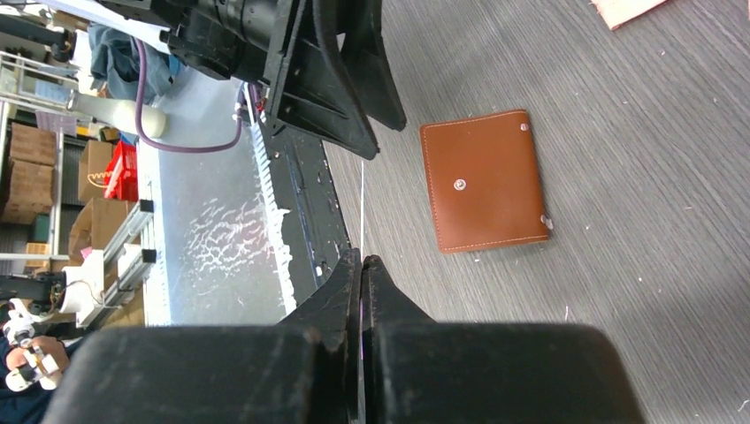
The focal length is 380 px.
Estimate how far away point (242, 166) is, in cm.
58.1
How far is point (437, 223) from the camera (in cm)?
29.8
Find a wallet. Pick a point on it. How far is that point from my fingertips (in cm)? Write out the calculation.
Where the fingertips would meet: at (362, 263), depth: about 14.9 cm
Wallet: at (484, 180), depth: about 29.0 cm
Ahead = object depth - fingertip depth = 29.0 - 14.9 = 14.1 cm
Right of the fingertips: about 8.9 cm
Down from the fingertips: about -4.5 cm
Total distance = sqrt(ahead^2 + right^2 + down^2) = sqrt(14.1^2 + 8.9^2 + (-4.5)^2) = 17.3 cm
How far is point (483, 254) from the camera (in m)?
0.313
